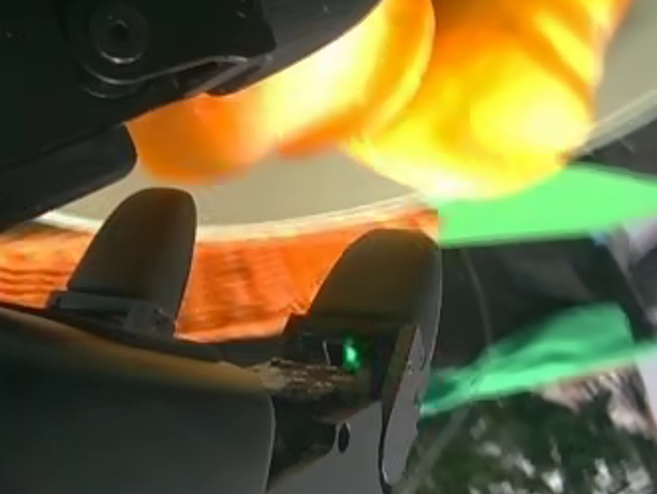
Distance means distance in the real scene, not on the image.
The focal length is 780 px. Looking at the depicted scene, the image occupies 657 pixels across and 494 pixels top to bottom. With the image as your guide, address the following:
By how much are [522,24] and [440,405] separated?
100.7 cm

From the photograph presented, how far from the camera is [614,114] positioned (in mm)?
211

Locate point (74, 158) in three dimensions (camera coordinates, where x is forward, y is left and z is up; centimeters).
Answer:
(7.7, 2.6, 0.9)

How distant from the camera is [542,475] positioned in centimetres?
381.6

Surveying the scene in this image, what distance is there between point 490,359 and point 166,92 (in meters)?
0.976

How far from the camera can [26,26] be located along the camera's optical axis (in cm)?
7.3

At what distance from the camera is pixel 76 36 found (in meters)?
0.074

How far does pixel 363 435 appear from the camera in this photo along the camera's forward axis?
4.34 inches

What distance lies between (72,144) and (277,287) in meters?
0.411

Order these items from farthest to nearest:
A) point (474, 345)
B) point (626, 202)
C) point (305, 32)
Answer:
1. point (474, 345)
2. point (626, 202)
3. point (305, 32)

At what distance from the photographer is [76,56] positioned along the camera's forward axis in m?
0.074

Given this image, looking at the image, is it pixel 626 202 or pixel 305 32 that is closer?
pixel 305 32

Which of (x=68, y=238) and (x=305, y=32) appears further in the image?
(x=68, y=238)

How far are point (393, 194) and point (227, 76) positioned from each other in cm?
19.0

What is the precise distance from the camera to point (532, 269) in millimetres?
1055

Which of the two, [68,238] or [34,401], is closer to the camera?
[34,401]

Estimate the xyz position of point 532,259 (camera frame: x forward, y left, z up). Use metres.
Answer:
(1.056, -0.272, -0.016)

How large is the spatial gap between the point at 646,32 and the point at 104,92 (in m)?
0.168

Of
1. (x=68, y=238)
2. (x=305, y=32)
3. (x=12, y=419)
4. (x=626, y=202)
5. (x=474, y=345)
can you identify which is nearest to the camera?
(x=12, y=419)

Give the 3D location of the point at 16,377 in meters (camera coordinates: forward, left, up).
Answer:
(0.059, 0.024, -0.010)

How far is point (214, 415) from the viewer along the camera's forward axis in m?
0.075

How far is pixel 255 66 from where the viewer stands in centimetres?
9.2
